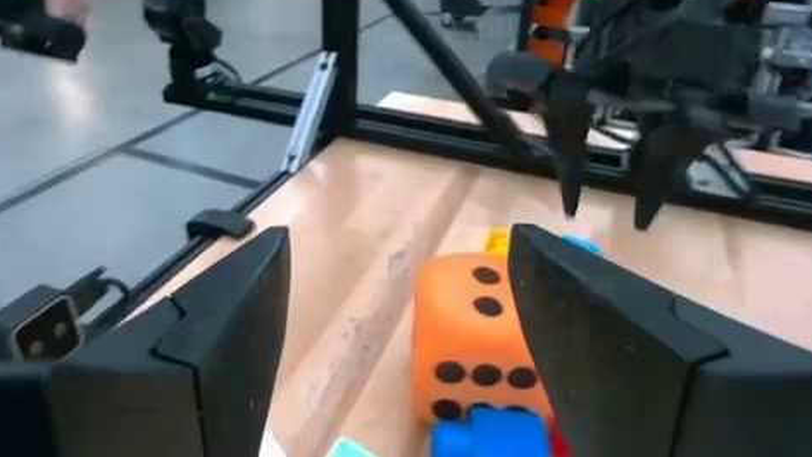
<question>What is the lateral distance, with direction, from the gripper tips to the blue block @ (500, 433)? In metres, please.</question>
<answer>right: 0.072m</answer>
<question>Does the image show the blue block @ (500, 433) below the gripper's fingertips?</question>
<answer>yes</answer>
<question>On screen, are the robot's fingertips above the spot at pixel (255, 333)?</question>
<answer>yes</answer>
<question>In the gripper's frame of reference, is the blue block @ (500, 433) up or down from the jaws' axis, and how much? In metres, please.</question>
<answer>down: 0.187m</answer>
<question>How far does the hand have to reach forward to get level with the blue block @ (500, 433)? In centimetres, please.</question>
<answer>roughly 12.6cm</answer>
